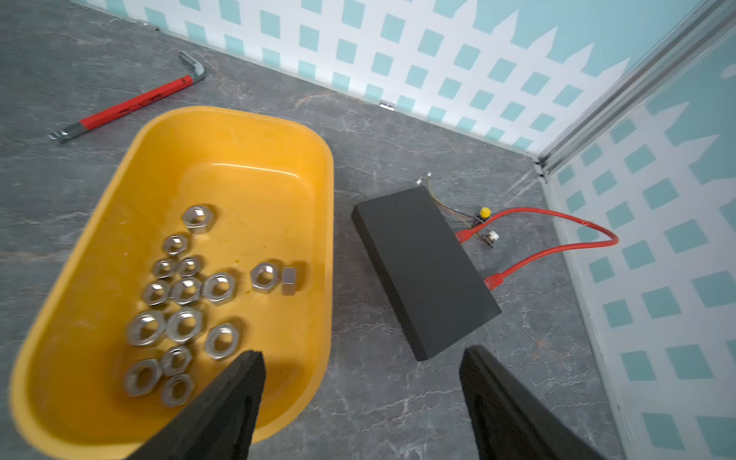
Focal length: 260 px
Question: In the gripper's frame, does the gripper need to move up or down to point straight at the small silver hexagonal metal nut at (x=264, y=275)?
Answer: down

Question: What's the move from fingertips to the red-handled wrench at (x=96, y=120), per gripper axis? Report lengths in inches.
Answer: 11.4 left, 2.3 up and 9.0 forward

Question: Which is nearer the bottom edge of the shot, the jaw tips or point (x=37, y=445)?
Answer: point (x=37, y=445)

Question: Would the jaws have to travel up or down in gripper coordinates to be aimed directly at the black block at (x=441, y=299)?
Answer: down

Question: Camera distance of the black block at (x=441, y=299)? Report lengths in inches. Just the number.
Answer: 10.2

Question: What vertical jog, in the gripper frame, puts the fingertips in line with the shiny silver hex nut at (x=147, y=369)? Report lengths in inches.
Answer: 3.4 down

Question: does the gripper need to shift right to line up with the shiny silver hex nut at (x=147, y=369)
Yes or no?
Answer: no

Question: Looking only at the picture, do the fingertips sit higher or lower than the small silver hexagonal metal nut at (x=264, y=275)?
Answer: lower

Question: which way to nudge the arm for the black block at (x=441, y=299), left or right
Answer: right

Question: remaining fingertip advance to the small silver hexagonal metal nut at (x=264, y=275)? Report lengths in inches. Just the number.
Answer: 5.4

